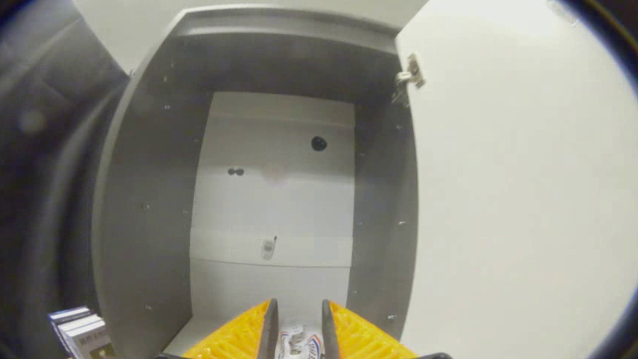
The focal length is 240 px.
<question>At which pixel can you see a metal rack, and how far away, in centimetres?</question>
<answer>No metal rack in this image</answer>
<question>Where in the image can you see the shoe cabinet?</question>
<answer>(146,225)</answer>
